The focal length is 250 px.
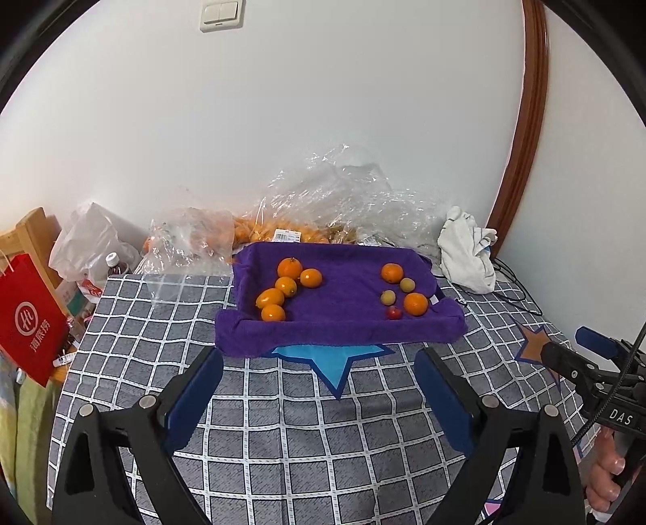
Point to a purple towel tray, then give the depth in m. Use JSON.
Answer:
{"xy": [344, 329], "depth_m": 0.315}

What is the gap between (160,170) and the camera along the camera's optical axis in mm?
459

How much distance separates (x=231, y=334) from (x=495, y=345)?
15.76 inches

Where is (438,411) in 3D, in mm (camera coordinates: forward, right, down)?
(79, 47, 51)

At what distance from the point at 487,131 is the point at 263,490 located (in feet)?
2.800

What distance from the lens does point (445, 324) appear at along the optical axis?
0.336 meters

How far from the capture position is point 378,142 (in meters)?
0.494

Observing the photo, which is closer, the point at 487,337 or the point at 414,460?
the point at 414,460

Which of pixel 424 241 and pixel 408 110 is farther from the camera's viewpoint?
pixel 424 241

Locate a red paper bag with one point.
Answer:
(29,319)

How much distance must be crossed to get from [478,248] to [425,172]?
236 millimetres

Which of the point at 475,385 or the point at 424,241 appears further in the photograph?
the point at 424,241

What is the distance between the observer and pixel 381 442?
0.221 m

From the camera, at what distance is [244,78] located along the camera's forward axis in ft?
1.222

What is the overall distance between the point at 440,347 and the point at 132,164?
75.3cm

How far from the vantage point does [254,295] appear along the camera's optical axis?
368 millimetres

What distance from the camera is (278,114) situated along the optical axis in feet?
1.426

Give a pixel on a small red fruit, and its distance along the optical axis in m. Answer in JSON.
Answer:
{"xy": [393, 311], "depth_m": 0.364}

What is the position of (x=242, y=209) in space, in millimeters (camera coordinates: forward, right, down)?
(543, -175, -163)

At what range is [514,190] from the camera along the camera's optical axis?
0.534 metres
